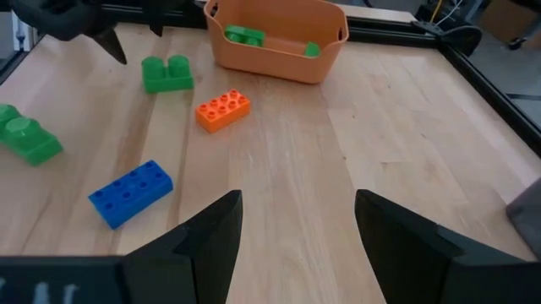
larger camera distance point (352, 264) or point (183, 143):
Point (183, 143).
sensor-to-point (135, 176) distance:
25 centimeters.
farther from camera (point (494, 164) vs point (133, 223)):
Point (494, 164).
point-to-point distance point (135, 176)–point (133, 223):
4 centimeters.
